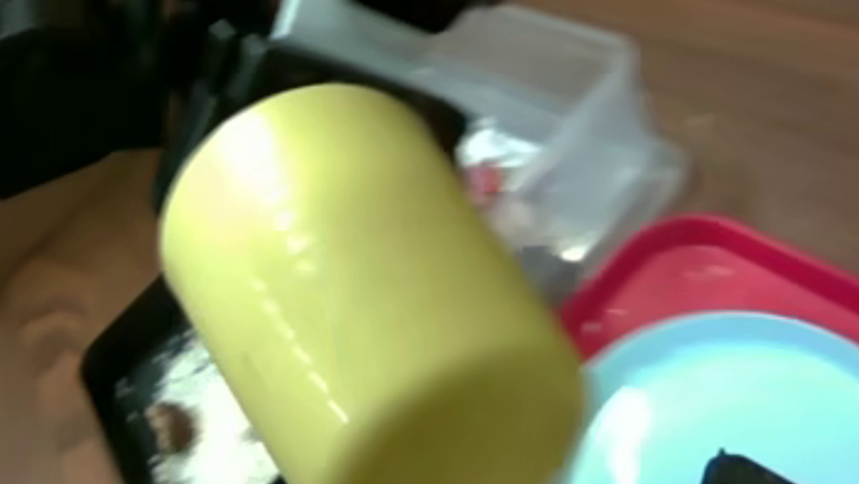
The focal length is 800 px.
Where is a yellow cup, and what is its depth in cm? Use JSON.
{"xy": [371, 320], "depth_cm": 13.9}
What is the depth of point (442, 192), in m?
0.164
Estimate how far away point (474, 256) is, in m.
0.152
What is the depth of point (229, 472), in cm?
57.7
